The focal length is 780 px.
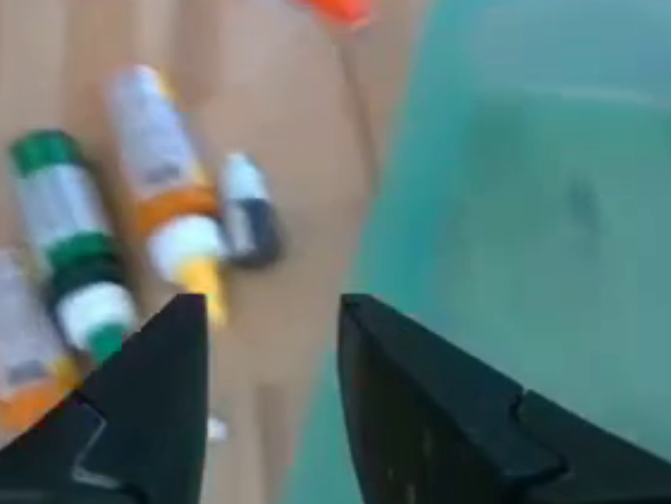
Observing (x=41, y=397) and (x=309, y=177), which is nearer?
(x=41, y=397)

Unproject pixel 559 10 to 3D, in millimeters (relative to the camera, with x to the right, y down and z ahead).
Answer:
(78, -86, 285)

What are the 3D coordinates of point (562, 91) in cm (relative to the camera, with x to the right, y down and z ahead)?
(8.4, -6.1, 30.5)

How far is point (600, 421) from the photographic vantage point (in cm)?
26.5

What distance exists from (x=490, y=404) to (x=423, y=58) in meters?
0.239

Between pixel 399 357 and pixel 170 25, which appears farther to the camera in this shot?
pixel 170 25

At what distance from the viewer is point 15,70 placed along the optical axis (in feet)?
1.280

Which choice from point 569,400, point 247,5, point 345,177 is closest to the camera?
point 569,400

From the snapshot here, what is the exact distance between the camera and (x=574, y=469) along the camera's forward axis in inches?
2.66

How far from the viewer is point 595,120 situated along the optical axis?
0.299 meters

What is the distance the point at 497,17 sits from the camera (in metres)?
0.299

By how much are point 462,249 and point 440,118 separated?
56mm

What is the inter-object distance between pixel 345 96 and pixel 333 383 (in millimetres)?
120

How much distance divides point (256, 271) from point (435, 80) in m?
0.103

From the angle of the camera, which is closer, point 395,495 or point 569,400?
point 395,495

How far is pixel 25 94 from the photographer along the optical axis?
1.257 ft

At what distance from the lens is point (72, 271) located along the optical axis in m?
0.300

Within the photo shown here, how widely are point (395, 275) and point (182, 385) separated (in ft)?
0.732

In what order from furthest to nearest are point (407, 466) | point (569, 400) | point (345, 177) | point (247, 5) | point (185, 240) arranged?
point (247, 5), point (345, 177), point (185, 240), point (569, 400), point (407, 466)

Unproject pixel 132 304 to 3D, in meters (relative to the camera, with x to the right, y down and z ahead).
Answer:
(-0.087, 0.022, 0.324)

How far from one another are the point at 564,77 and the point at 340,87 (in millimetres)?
88

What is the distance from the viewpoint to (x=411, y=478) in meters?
0.087

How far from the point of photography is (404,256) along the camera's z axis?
0.301m
